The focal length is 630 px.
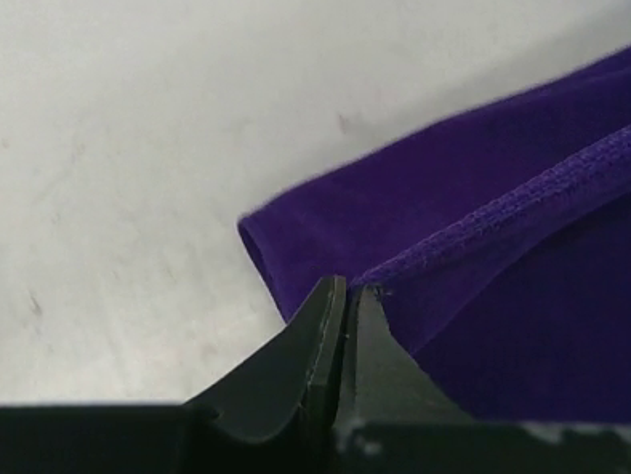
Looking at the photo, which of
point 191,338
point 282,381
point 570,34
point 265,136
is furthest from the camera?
point 570,34

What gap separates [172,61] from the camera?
1.195 feet

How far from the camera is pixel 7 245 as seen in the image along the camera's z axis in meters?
0.337

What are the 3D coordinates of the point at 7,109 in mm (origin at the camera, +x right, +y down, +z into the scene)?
(-166, -69, 352)

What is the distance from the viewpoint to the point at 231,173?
35.3 cm

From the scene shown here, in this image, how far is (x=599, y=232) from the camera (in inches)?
14.19

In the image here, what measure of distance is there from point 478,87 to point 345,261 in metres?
0.137

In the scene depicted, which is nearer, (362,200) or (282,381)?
(282,381)

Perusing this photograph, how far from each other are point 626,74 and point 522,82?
0.064 m

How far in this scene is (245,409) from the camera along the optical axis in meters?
0.078

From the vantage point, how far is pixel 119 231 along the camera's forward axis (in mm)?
343

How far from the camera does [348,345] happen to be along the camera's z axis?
104mm

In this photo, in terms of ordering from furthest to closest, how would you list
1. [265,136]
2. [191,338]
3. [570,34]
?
[570,34] → [265,136] → [191,338]

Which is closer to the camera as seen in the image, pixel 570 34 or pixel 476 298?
pixel 476 298

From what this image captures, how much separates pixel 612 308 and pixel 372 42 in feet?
0.694

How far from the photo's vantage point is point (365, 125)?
0.364 metres

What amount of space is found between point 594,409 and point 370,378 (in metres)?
0.303

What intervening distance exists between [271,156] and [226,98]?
1.67 inches

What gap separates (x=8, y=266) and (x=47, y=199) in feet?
0.129

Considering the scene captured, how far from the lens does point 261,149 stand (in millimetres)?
357

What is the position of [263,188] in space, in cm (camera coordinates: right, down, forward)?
(-2.8, -2.7, 35.3)

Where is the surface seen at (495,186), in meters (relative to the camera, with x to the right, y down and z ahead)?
(0.104, -0.029, 0.355)
